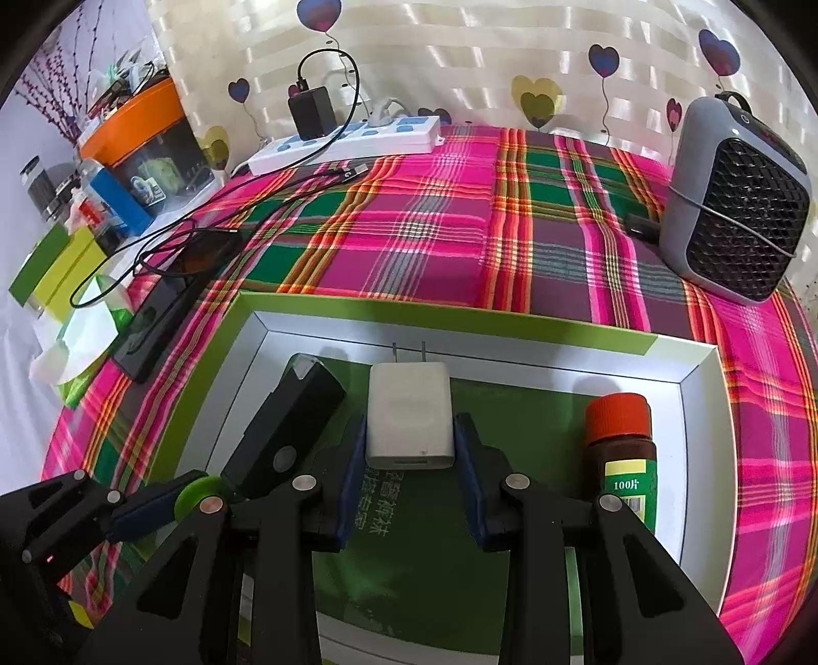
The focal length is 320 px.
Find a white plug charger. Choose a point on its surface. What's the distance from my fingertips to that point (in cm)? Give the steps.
Where the fingertips would meet: at (409, 429), depth ≈ 12.9 cm
White plug charger: at (409, 415), depth ≈ 11.4 cm
Forward = object depth − fingertip depth = 11.4 − 12.9 = -1.5 cm
Right of the fingertips ≈ 0.0 cm
Down from the fingertips ≈ -1.0 cm
Distance = √(forward² + right² + down²) = √((-1.5)² + 0.0² + (-1.0)²) = 1.8 cm
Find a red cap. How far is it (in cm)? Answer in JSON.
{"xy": [621, 435], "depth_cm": 8.7}
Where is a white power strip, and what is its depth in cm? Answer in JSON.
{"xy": [348, 143], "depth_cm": 30.0}
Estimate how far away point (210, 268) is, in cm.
22.1
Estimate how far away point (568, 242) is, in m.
0.182
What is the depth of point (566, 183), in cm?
23.1
